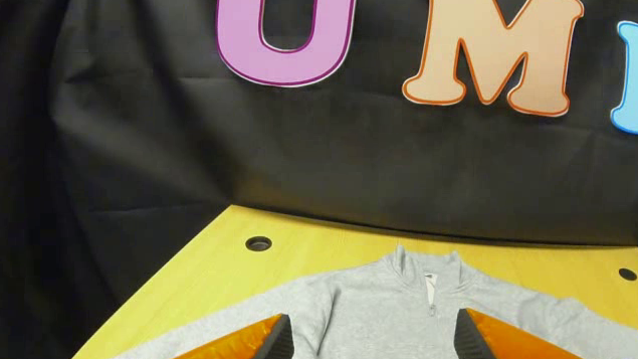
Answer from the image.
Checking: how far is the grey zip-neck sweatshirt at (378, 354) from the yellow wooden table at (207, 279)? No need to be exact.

303 millimetres

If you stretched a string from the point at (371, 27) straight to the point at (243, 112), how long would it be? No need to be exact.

300 millimetres

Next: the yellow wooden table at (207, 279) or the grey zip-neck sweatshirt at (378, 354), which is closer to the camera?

the grey zip-neck sweatshirt

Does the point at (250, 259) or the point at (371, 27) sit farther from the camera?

the point at (250, 259)

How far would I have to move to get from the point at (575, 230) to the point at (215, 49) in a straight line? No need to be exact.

855 millimetres

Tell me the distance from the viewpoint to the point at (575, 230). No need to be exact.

518 millimetres

